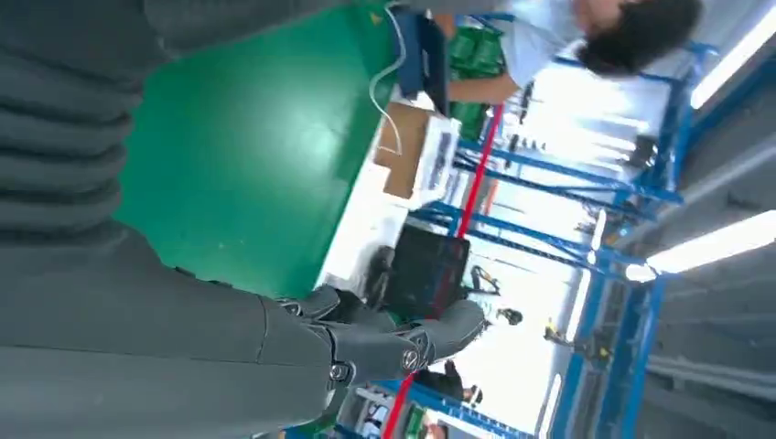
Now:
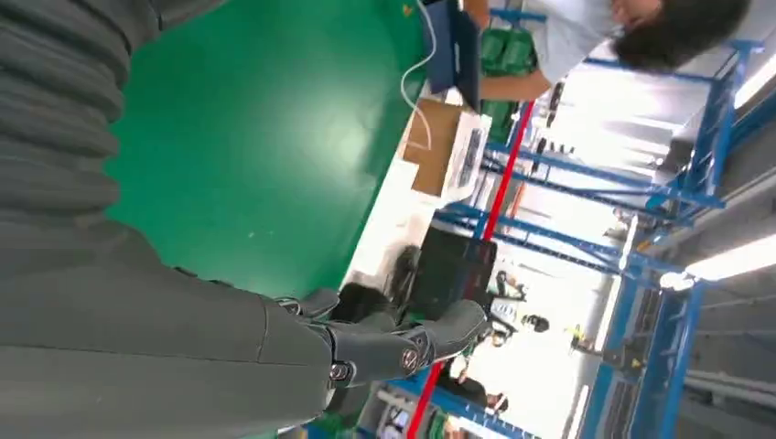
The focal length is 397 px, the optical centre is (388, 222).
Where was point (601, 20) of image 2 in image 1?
[565, 26]
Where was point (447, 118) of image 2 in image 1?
[416, 122]
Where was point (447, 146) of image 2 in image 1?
[417, 150]
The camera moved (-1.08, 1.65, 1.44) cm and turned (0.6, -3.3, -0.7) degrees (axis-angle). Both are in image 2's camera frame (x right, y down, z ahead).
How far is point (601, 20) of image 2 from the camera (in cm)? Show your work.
Same point in image 1: (565, 26)
Lens distortion: small
With the camera's turn undone = (565, 26) rotated by (-0.6, 3.3, 0.7) degrees = (595, 28)
Shift in y = 28 - 20 = 8 px, too small to triangulate
Depth ≈ 95.2 cm
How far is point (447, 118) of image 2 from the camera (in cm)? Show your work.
Same point in image 1: (416, 122)
Lens distortion: small
With the camera's turn undone = (416, 122) rotated by (-0.6, 3.3, 0.7) degrees = (440, 126)
Shift in y = 126 - 118 = 8 px, too small to triangulate
Depth ≈ 85.9 cm
